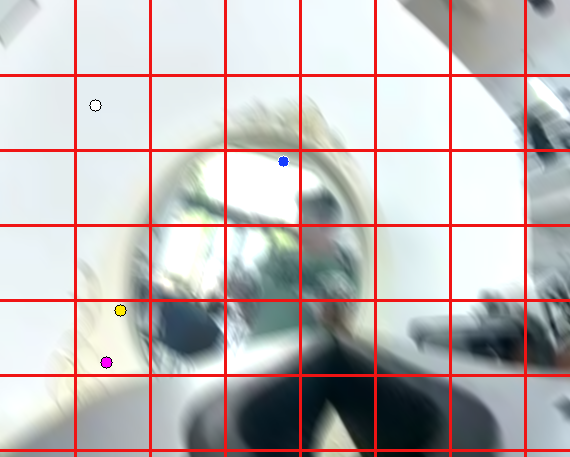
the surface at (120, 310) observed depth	41.8 cm
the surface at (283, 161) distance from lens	56.0 cm
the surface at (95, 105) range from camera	47.0 cm
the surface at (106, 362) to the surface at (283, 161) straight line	52.2 cm
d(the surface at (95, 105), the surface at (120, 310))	42.1 cm
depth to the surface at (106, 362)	40.1 cm
